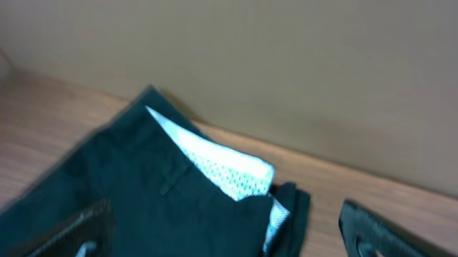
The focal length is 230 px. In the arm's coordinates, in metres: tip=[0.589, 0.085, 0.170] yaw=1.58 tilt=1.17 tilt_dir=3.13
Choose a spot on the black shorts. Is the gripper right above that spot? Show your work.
Black shorts: pixel (180, 220)
Going straight down, the gripper lands: below the image
Offset right in the image ≈ -0.043 m
Offset up in the image ≈ 0.049 m
Image right, in the arm's axes = (cos(yaw), sin(yaw)) = (cos(1.58), sin(1.58)) = (-0.009, 1.000)
Image up, in the arm's axes = (-sin(yaw), cos(yaw)) = (-1.000, -0.009)
Move = offset right · image right + offset up · image up = -0.043 · (-0.009, 1.000) + 0.049 · (-1.000, -0.009) = (-0.049, -0.043) m
New position = tip + move = (0.589, 0.085) + (-0.049, -0.043) = (0.540, 0.042) m
Length of the move = √((-0.049)² + (-0.043)²) = 0.065 m
Lined up (within 0.02 m)? 0.065 ≥ 0.02, so no
